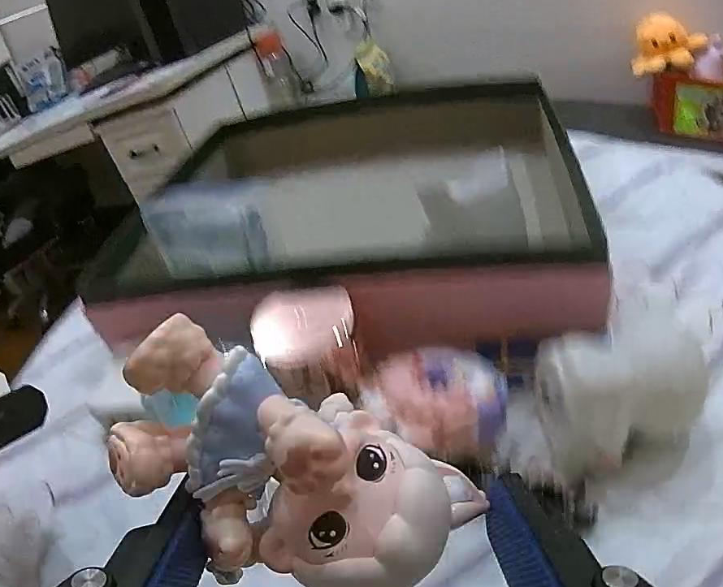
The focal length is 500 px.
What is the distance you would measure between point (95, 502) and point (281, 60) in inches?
56.17

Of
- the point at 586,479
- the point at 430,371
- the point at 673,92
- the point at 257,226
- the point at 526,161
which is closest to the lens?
the point at 586,479

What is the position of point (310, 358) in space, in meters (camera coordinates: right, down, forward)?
(-0.019, 0.024, 0.188)

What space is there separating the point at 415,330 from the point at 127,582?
0.176 metres

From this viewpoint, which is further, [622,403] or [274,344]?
[274,344]

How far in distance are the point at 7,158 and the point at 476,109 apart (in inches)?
73.01

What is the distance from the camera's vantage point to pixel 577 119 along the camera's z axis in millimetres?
1124

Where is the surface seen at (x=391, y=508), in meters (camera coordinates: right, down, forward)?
(0.006, 0.041, 0.089)

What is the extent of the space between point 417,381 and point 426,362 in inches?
0.59

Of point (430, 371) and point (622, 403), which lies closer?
point (622, 403)

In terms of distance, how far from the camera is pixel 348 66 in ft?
4.656

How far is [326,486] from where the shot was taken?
8.6cm

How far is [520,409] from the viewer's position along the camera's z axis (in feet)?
0.660

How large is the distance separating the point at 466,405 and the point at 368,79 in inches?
48.73

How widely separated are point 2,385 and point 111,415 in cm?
7.3

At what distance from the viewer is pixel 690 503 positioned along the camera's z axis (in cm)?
14.5

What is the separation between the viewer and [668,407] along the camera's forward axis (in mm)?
150

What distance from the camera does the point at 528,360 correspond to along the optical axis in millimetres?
208

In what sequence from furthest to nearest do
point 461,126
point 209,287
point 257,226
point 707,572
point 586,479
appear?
point 461,126 → point 257,226 → point 209,287 → point 586,479 → point 707,572

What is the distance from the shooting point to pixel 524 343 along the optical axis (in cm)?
21.4

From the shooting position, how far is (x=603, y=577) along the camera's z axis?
6.7 centimetres

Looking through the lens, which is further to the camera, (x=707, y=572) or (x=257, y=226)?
(x=257, y=226)

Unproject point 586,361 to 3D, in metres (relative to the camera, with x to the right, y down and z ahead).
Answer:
(0.075, 0.021, 0.154)
